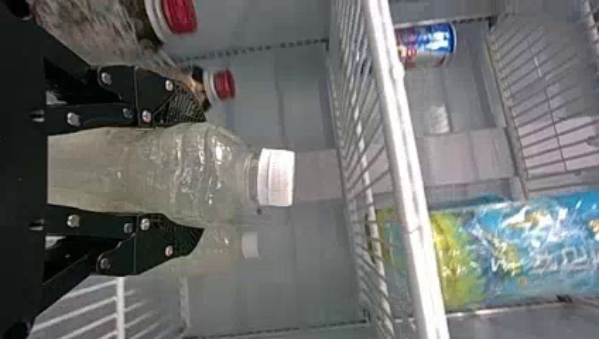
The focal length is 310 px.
If a finger tracing straight across the picture must touch the white cap at x=277, y=158 before the bottle at x=181, y=171, does it start from the right or left? right
A point one quarter of the way from the bottle at x=181, y=171 toward the white cap at x=277, y=158 lies on which side of the bottle at x=181, y=171, right or left? right
